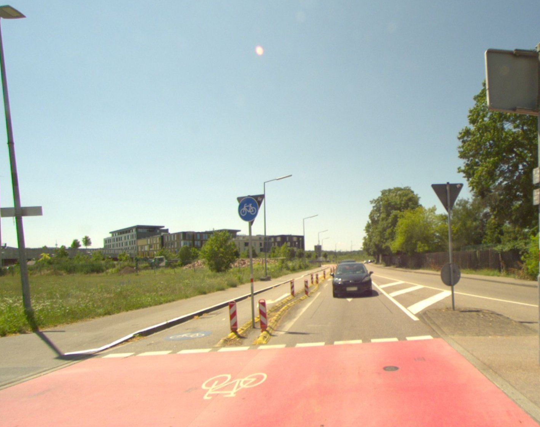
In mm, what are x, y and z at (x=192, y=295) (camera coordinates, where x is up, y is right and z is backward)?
(-3793, -3242, -17049)

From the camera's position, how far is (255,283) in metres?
26.4

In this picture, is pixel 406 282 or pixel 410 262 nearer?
pixel 406 282

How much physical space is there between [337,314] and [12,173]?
940 centimetres

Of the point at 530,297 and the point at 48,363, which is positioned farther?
the point at 530,297

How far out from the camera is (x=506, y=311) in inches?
332

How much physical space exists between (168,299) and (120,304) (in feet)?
6.73

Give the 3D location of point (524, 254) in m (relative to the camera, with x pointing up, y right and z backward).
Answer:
(-2.34, 16.34, -18.94)

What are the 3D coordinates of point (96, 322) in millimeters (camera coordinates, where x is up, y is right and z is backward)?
(-3264, -4793, -11505)

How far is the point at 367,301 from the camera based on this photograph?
12.4 m

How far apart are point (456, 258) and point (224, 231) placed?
2585 cm

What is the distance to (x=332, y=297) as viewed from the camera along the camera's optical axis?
15.1 meters

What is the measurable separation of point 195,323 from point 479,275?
72.9ft

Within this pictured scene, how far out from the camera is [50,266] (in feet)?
253

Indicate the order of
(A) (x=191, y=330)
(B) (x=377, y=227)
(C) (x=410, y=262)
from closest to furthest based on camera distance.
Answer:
(A) (x=191, y=330)
(C) (x=410, y=262)
(B) (x=377, y=227)

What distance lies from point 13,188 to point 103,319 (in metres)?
4.11

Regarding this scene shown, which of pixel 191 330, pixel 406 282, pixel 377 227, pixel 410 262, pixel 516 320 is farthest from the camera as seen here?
pixel 377 227

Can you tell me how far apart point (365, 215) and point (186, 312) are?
2260 inches

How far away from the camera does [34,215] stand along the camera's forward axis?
11.3 m

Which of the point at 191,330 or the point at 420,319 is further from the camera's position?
the point at 191,330

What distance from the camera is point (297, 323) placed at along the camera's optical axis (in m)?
9.32

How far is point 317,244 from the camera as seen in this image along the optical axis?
77.7 metres

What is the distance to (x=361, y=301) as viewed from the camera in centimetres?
1259
